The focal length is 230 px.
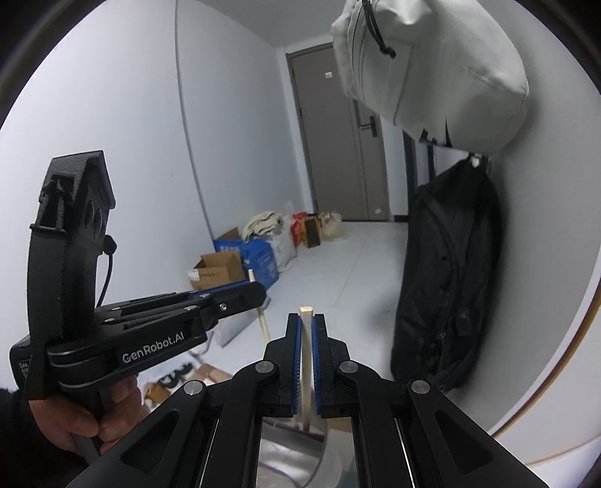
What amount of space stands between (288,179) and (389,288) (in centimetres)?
149.4

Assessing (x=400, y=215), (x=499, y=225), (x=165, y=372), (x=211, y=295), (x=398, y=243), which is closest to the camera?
(x=211, y=295)

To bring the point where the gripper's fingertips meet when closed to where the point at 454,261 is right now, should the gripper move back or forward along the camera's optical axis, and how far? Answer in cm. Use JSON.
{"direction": "forward", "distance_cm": 11.6}

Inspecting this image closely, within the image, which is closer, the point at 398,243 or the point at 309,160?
the point at 398,243

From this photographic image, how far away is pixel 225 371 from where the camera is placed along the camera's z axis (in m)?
0.904

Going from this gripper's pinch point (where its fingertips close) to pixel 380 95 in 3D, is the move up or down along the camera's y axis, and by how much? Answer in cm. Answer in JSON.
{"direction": "up", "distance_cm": 22.2}

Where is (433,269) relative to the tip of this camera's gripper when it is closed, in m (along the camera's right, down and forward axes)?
(0.161, -0.024, 0.136)

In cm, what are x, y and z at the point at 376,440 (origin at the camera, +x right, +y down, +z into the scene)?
(1.9, 4.9, 4.7)

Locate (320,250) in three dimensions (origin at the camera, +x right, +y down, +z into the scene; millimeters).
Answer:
(115, -73, 1891)

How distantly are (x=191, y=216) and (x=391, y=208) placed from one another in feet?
6.143

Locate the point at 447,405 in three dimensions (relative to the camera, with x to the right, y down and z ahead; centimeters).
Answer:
(4.5, 4.7, 5.4)

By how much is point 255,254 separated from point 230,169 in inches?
25.64

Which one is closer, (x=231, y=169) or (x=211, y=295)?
(x=211, y=295)

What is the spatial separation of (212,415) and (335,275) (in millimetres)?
1472

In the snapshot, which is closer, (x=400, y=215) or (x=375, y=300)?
(x=375, y=300)

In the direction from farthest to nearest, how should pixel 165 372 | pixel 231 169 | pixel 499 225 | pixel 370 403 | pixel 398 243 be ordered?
pixel 398 243, pixel 231 169, pixel 165 372, pixel 499 225, pixel 370 403

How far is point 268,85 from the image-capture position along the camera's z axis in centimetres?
173.0

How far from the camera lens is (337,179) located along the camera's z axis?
2341 millimetres

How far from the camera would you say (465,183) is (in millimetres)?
262

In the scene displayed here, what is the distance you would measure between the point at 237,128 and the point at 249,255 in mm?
986

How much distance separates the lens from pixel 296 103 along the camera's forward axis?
2040mm

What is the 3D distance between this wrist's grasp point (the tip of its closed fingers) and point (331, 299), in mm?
1181

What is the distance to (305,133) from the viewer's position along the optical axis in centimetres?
221.5

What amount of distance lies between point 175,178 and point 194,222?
28.2 cm

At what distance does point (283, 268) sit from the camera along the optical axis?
1668 millimetres

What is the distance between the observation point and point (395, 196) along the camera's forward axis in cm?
215.1

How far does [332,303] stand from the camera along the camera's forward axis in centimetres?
125.5
